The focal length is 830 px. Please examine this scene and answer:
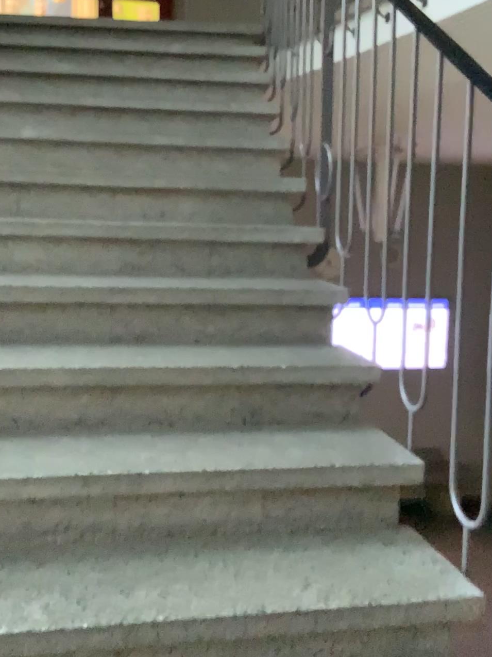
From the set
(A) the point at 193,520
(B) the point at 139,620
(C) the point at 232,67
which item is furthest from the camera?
(C) the point at 232,67

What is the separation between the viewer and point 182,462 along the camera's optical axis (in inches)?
71.1

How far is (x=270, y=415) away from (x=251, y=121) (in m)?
1.73

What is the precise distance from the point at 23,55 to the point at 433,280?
2.71 m

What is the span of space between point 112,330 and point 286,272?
23.7 inches

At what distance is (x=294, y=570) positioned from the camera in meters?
1.61

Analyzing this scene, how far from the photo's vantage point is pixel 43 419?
75.2 inches

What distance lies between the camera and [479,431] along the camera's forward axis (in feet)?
5.11

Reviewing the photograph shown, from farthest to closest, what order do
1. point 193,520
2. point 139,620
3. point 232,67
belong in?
1. point 232,67
2. point 193,520
3. point 139,620

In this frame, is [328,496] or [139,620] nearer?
[139,620]

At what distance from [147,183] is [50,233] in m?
0.48

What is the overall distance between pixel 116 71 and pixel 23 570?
106 inches

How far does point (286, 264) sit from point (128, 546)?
1.16 metres

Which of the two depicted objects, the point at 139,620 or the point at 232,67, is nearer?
the point at 139,620

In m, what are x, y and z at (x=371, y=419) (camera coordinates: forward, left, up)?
(2.02, -0.30, -0.22)

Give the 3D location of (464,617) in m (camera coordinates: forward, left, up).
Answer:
(1.52, -0.40, -0.52)

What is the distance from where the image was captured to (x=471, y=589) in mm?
1559

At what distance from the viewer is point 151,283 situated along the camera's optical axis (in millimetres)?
2383

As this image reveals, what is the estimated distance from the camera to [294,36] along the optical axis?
2.87m

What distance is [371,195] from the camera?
217 cm

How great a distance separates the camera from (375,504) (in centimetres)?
182

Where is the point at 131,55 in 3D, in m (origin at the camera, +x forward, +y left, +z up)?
(3.87, 0.53, 1.28)
